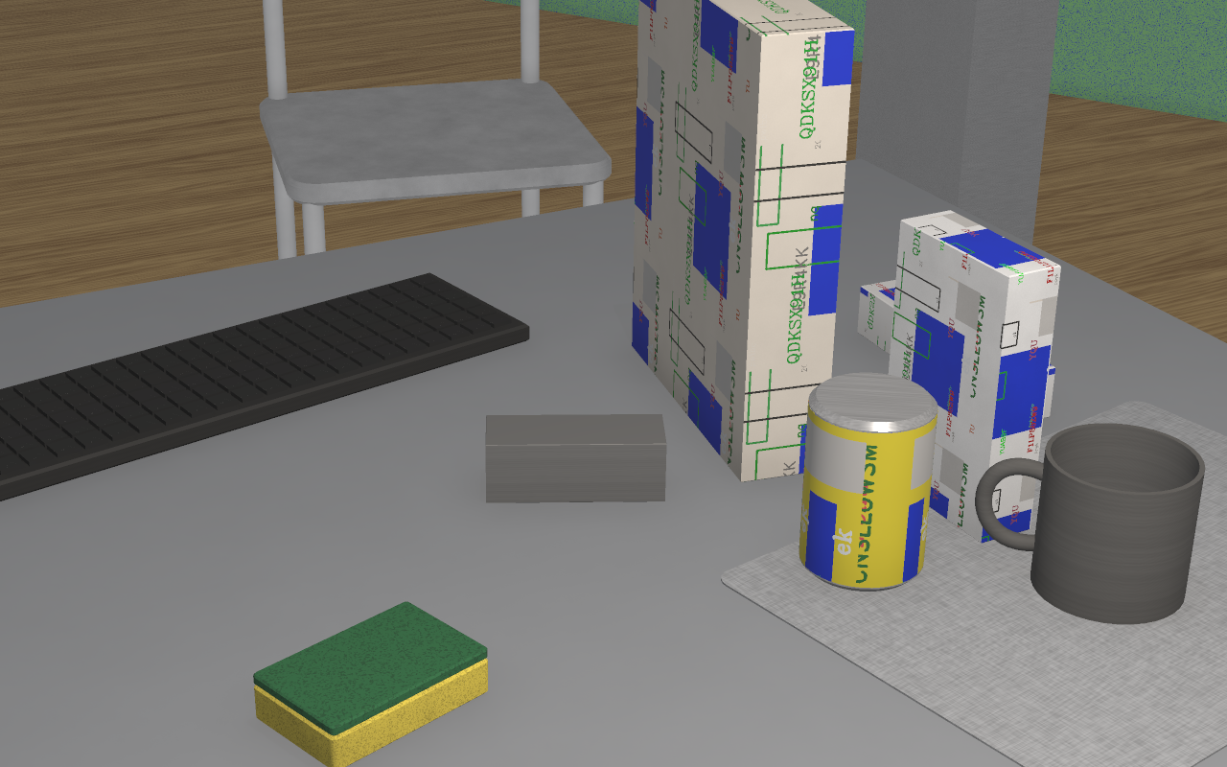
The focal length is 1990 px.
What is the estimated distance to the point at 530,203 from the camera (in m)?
3.093

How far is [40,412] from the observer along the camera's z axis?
1.329m

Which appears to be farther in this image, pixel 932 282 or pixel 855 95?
pixel 855 95

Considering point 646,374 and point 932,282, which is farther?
point 646,374

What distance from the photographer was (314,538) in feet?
3.971

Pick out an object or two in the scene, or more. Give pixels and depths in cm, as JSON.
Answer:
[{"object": "keyboard", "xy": [238, 378], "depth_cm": 137.5}, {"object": "mug", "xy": [1106, 529], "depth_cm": 110.9}]

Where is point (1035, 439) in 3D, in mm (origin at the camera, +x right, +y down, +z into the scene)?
(254, 34, 1201)

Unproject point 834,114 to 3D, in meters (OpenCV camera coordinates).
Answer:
(0.132, -0.161, 1.194)

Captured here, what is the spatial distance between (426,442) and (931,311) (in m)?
0.349

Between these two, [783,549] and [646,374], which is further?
[646,374]

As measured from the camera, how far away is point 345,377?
1386 millimetres

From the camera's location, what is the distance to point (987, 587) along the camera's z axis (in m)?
1.167

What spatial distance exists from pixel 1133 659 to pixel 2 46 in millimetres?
4219

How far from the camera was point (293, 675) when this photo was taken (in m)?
1.025

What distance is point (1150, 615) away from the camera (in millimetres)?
1133

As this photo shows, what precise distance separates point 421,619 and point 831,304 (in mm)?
345

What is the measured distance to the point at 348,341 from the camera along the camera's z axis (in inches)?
56.45

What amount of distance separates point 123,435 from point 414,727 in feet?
1.224
